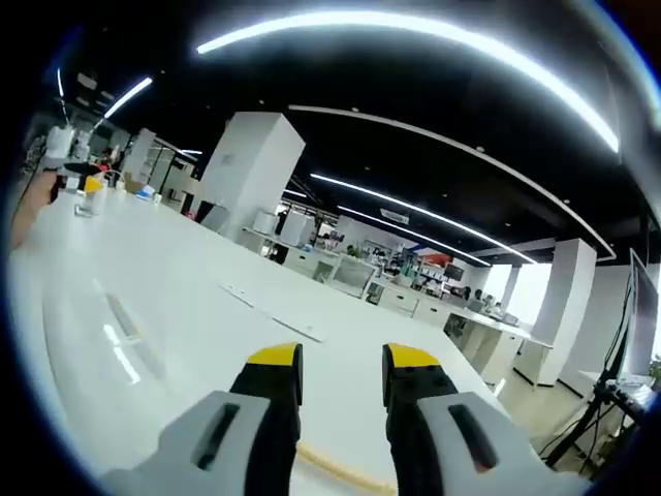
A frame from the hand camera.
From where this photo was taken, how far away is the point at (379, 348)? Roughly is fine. around 49 cm
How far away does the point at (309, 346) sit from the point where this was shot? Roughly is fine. around 38 cm
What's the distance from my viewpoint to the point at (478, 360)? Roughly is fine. around 207 cm
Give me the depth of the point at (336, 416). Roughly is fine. around 21 cm
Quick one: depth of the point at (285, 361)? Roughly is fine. around 9 cm
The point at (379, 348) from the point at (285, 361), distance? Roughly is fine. around 46 cm
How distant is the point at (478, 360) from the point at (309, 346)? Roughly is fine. around 268 cm
